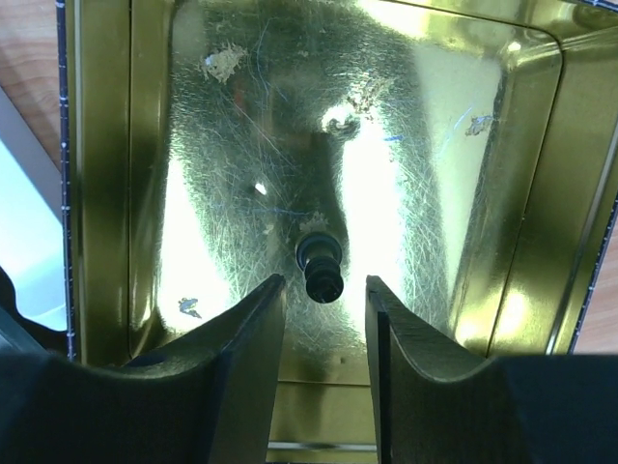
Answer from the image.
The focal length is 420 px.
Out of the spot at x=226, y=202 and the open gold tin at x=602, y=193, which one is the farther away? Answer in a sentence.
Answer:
As for the spot at x=226, y=202 and the open gold tin at x=602, y=193, the farther away is the spot at x=226, y=202.
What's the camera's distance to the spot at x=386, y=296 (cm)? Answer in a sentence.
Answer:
The spot at x=386, y=296 sits 11.7 centimetres from the camera.
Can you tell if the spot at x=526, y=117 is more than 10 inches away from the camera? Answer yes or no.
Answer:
no
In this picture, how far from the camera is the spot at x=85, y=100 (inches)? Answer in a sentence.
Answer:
The spot at x=85, y=100 lies at roughly 4.7 inches from the camera.
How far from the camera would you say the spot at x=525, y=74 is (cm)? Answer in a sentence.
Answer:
The spot at x=525, y=74 is at a depth of 16.6 centimetres.
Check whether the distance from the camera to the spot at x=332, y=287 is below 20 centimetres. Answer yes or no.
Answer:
yes
